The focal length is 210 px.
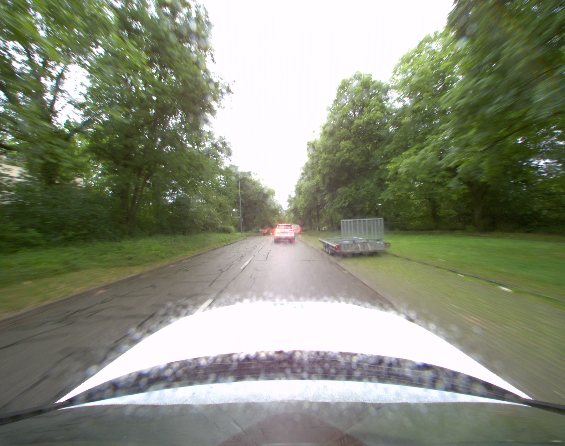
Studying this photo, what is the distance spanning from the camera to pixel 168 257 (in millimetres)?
10011

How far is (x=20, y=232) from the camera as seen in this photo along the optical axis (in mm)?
8182

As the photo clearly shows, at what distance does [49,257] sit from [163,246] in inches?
151

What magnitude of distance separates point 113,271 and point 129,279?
32.7 inches

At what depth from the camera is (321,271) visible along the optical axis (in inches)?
266

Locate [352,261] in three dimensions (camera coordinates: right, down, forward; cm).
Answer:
(251, 151, 806)

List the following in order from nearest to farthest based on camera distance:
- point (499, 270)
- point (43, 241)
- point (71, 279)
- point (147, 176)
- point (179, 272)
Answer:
1. point (499, 270)
2. point (71, 279)
3. point (179, 272)
4. point (43, 241)
5. point (147, 176)

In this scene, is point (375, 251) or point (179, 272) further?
point (375, 251)

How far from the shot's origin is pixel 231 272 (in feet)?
22.4

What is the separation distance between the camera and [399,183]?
1579 centimetres

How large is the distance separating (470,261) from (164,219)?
672 inches

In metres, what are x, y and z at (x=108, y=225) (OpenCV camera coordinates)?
(-9.04, 0.19, 10.71)

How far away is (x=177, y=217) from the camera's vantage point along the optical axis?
16.7m

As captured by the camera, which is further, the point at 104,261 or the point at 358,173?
the point at 358,173

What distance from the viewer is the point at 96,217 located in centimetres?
1050

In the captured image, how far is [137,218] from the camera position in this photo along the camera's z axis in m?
15.1

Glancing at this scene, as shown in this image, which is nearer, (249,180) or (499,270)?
(499,270)

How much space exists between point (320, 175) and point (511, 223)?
21604 mm

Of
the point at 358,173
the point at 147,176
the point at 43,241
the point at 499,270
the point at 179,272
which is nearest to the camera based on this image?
the point at 499,270

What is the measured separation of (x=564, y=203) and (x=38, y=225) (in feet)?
104

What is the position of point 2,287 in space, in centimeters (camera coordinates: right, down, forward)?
(-660, 151, 491)

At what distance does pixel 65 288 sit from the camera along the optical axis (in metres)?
5.38

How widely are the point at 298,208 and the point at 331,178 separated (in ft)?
26.7
